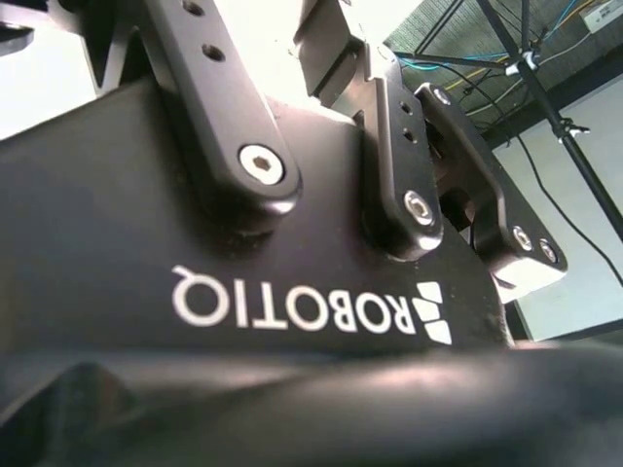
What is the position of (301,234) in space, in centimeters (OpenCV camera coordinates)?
(-0.2, 0.1, 8.8)

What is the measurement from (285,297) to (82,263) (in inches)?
1.46

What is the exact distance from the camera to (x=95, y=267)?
2.52 inches

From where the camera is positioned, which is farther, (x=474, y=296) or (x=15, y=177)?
(x=474, y=296)

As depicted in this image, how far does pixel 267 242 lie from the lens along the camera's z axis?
3.25 inches

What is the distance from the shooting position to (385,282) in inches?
3.71

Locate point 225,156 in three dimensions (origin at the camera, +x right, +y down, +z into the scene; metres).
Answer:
(-0.016, -0.015, 0.076)

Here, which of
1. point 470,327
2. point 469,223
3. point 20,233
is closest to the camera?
point 20,233

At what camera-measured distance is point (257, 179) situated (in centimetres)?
7.8

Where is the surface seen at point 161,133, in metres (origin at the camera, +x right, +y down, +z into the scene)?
(-0.032, -0.022, 0.084)

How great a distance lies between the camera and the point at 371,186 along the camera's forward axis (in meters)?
0.105

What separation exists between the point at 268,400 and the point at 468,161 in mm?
116

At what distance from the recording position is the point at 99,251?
0.215ft

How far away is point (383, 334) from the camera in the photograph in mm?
86

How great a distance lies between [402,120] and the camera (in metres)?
0.122

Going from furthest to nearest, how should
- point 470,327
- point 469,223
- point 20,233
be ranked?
point 469,223 > point 470,327 > point 20,233

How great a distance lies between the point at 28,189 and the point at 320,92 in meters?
0.124

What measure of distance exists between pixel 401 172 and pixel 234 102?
0.158ft

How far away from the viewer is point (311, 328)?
7.8 cm

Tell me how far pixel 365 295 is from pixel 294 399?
0.103ft

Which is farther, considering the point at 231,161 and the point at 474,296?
the point at 474,296

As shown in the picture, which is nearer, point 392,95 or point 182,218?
point 182,218
